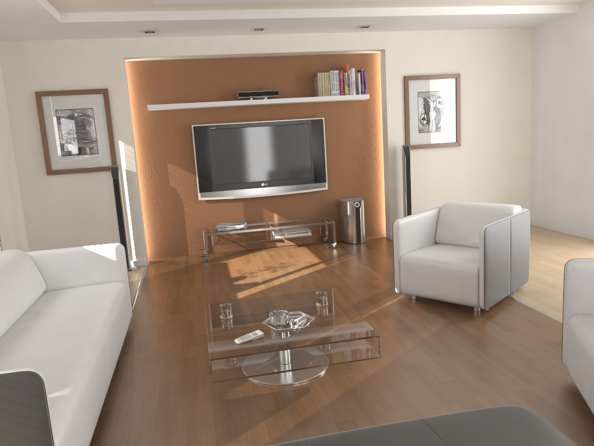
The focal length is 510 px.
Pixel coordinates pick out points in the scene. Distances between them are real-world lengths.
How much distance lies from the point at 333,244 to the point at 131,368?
133 inches

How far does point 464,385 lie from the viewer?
9.02ft

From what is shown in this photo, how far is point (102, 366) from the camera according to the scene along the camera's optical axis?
105 inches

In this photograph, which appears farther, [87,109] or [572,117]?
[572,117]

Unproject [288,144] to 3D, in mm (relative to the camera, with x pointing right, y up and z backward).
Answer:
(-102, 953, -6239)

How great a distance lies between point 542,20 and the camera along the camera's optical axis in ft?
19.7

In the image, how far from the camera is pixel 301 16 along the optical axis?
16.7ft

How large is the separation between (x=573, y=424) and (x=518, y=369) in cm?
55

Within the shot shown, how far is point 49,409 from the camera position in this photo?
1753mm

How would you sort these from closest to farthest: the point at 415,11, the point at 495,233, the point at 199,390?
the point at 199,390 → the point at 495,233 → the point at 415,11

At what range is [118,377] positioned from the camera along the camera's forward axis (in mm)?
3102

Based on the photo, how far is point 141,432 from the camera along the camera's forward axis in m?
2.49

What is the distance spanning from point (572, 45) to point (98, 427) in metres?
6.08

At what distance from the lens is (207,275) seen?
531 cm

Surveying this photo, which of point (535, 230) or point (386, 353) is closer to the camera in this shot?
point (386, 353)

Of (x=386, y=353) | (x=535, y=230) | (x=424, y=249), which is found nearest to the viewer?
(x=386, y=353)

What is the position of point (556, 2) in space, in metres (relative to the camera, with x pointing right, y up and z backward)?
(2.78, 2.36, -5.51)

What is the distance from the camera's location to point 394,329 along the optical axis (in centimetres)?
358

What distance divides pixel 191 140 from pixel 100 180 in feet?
3.69

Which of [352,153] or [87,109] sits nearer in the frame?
[87,109]

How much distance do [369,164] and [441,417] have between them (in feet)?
16.3

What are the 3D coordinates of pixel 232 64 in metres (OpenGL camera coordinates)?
(-0.76, 1.86, -6.05)

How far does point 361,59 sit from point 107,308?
14.8 feet
